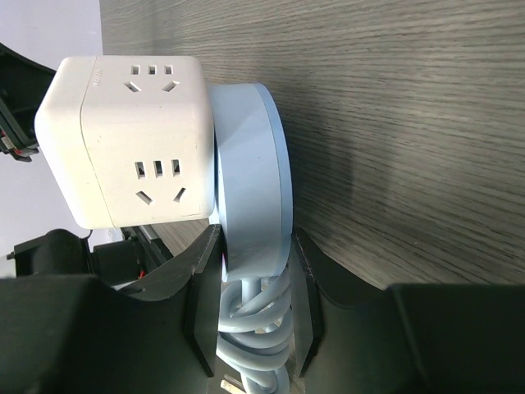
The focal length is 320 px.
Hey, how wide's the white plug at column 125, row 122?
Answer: 5.8 cm
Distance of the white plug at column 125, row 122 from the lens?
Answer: 10.9 cm
